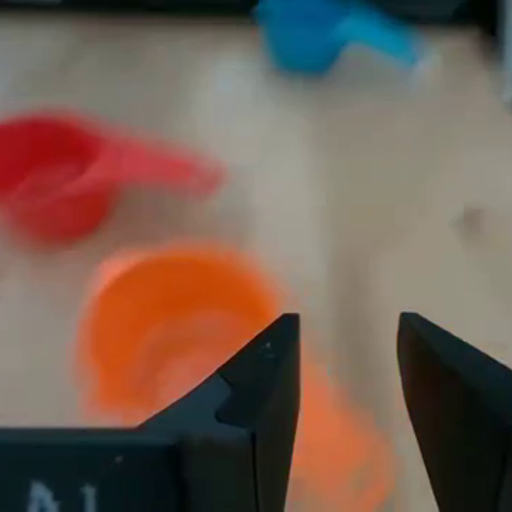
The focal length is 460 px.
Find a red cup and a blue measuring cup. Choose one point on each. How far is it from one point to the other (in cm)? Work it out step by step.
Red cup: pixel (50, 164), depth ≈ 27.9 cm
Blue measuring cup: pixel (309, 27), depth ≈ 37.9 cm
Gap across the image ≈ 20.7 cm
Depth gap = 37.9 - 27.9 = 10.0 cm
Distance = √(gap across the image² + depth gap²) = √(20.7² + 10.0²) = 23.0 cm
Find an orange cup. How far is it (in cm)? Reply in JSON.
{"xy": [185, 300], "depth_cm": 22.9}
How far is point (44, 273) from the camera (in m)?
0.259
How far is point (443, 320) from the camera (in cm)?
26.1
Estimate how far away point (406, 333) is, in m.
0.098
